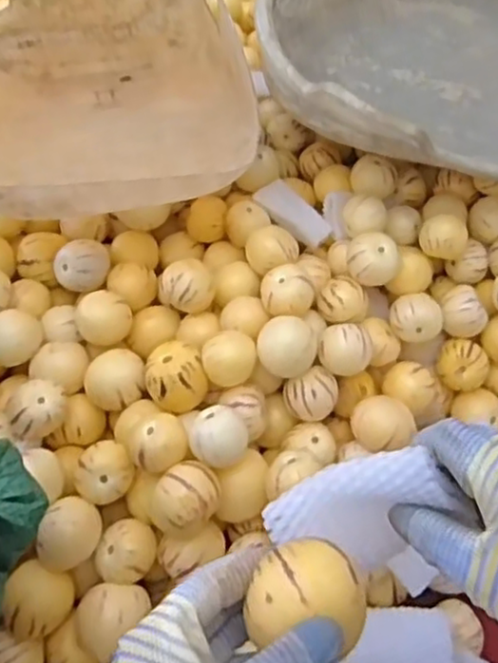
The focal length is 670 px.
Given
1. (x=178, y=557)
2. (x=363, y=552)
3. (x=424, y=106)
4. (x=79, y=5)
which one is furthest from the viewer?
(x=79, y=5)

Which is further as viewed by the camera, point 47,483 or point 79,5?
point 79,5

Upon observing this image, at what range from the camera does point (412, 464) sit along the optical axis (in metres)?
0.350

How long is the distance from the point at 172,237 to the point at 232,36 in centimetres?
26.0

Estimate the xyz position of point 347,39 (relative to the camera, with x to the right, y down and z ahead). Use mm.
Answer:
(142, -427, 922)

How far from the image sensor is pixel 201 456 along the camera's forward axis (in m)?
0.662

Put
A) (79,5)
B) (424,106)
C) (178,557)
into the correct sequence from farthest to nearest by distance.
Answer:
(79,5) > (424,106) > (178,557)

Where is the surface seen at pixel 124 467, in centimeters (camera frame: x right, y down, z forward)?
(-11.4, 12.3, 69.2)

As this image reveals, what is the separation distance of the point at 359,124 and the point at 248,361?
0.272 meters

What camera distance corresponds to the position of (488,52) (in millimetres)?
845

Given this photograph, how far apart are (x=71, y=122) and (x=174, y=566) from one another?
1.825 ft

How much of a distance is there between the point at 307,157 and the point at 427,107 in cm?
17.3

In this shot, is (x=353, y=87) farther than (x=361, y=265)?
Yes

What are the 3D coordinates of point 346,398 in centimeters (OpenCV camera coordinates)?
(10.8, 7.0, 75.2)

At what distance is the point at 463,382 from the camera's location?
2.504ft

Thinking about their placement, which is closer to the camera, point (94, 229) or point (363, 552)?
point (363, 552)

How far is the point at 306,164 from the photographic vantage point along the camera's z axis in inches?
34.65

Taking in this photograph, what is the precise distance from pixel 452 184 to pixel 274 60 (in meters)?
0.285

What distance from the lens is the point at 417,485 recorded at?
350mm

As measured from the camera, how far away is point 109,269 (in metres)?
0.804

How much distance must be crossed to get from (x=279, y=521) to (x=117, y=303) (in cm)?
42.4

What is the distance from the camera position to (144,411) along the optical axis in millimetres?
718

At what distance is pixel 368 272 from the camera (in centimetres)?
73.9
